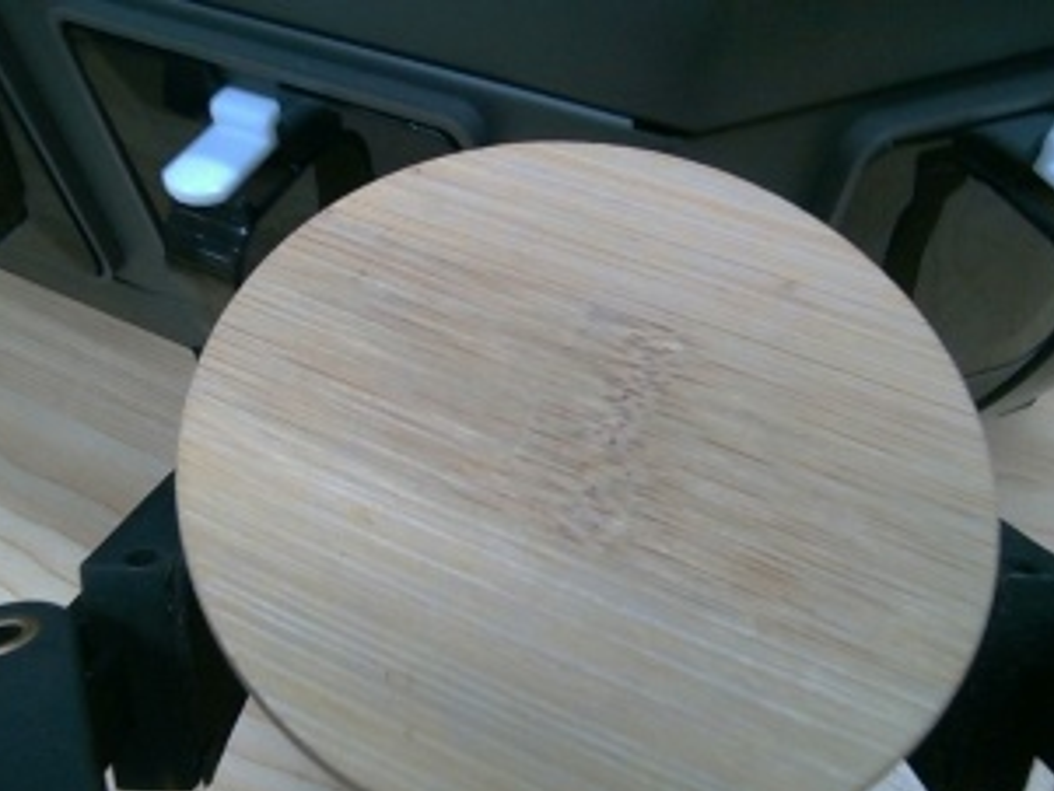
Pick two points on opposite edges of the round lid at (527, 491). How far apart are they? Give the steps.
Actual span ≈ 7.2 cm
Edge pixels: (180, 491), (992, 491)
Span in the image = 992 - 180 = 812 px
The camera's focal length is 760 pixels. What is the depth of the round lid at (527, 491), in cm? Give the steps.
Distance = focal length · actual span / span in the image = 760 · 7.2 / 812 = 6.7 cm
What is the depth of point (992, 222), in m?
0.13
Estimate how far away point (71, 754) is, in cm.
5.5
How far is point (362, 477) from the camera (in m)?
0.07
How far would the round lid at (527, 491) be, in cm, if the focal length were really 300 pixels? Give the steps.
Distance = focal length · actual span / span in the image = 300 · 7.2 / 812 = 2.7 cm
